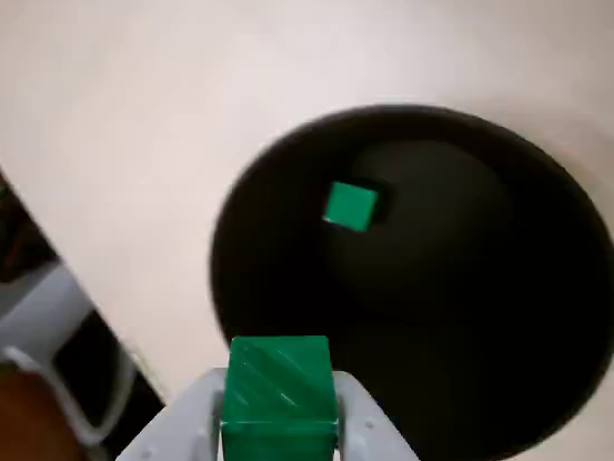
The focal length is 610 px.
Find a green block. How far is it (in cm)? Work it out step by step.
Position in the image: (351, 203)
Edges: (329, 199), (372, 213)
Apparent size = sqrt((372 - 329)^2 + (213 - 199)^2) = 45 px
Physical size ≈ 2.1 cm
Distance from the camera = focal length * physical size / apparent size = 610 * 2.1 / 45 = 28.5 cm
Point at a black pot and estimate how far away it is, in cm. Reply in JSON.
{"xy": [464, 308], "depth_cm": 26.9}
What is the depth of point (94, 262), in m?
0.368
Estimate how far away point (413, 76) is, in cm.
25.5
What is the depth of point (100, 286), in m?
0.373
